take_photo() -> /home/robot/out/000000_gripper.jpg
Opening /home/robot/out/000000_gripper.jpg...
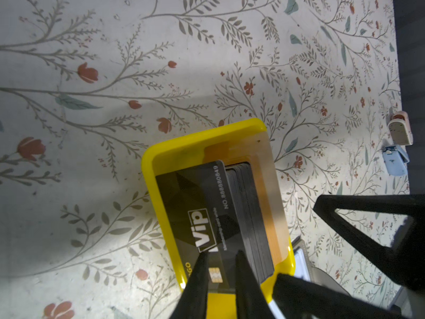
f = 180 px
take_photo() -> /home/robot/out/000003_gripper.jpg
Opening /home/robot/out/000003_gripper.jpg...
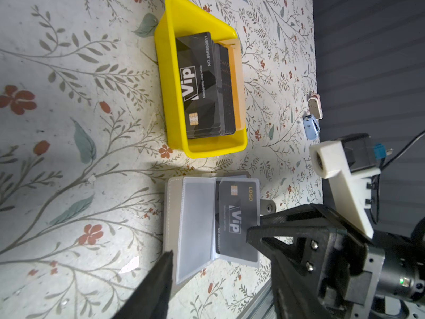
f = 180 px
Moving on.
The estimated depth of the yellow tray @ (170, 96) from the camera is 16cm.
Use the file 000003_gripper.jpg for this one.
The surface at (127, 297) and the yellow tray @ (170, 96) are 17cm apart.
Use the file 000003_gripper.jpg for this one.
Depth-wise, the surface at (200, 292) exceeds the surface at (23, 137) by 10cm.
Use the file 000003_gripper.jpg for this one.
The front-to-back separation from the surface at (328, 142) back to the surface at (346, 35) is 37cm.
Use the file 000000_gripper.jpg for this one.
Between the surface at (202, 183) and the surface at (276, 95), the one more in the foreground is the surface at (202, 183).
